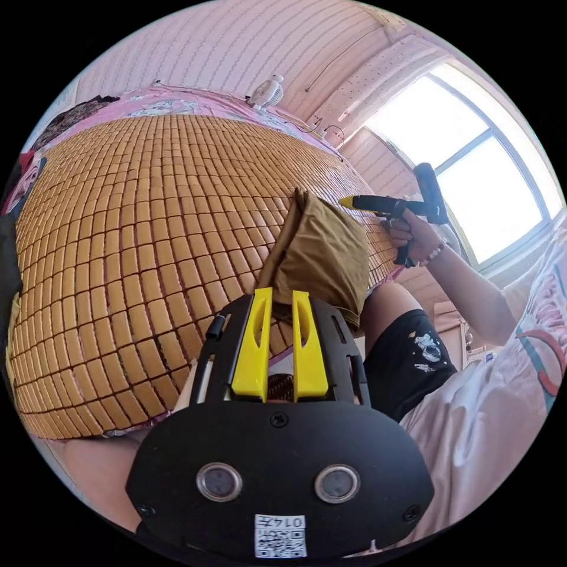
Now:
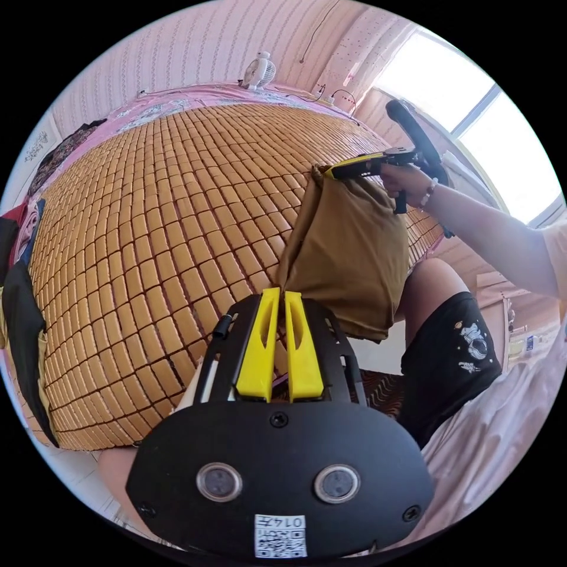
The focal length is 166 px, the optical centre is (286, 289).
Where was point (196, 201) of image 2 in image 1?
[198, 203]
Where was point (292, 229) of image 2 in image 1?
[275, 241]
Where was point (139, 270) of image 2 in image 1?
[136, 252]
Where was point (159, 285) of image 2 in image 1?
[156, 269]
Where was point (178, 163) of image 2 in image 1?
[183, 163]
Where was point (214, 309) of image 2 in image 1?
[206, 298]
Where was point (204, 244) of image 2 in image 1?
[202, 241]
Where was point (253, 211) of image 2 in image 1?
[246, 222]
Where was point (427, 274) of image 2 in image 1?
[385, 294]
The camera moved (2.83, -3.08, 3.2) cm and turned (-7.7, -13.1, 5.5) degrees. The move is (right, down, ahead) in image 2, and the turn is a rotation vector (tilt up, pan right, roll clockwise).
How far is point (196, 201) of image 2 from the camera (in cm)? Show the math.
Match in image 1: (198, 203)
Lens distortion: too large to triangulate
Estimated depth ≈ 20.9 cm
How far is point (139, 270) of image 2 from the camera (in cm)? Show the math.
Match in image 1: (136, 252)
Lens distortion: too large to triangulate
Estimated depth ≈ 15.9 cm
